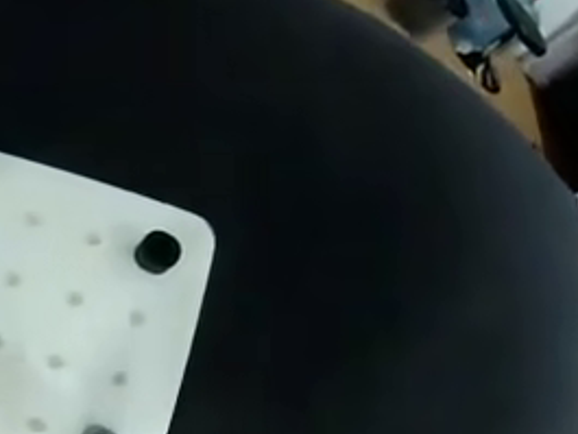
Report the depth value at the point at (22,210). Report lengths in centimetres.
12.6 centimetres
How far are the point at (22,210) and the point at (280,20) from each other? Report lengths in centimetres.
16.3 centimetres
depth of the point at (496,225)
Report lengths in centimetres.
27.1 centimetres
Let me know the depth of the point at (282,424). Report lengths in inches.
6.1 inches
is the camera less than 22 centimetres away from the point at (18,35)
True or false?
True
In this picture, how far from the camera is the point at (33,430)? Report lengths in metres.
0.107 metres
